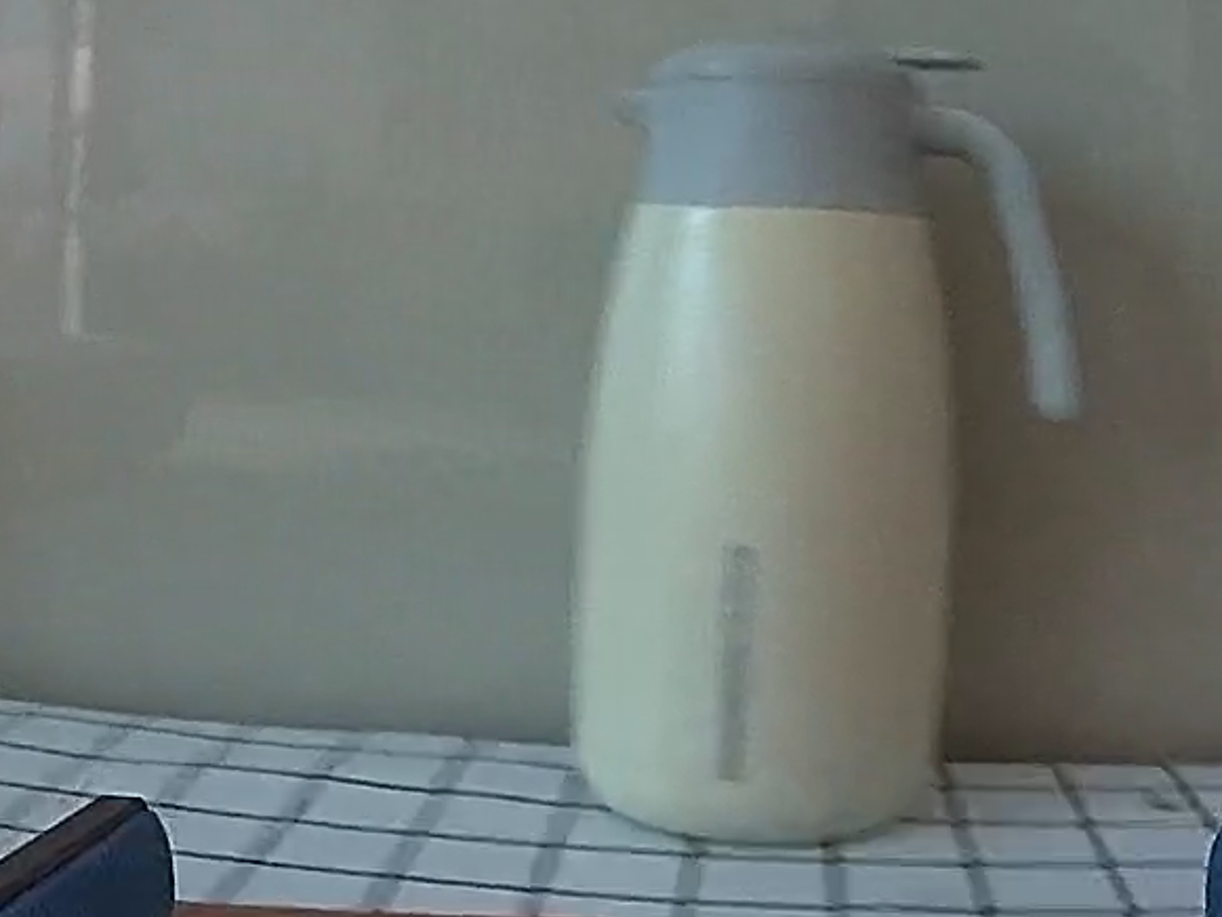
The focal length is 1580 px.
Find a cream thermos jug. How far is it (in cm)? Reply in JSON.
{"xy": [775, 419], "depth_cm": 51.7}
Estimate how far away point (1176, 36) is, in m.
0.618
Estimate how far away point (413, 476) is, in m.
0.646
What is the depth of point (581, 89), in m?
0.632
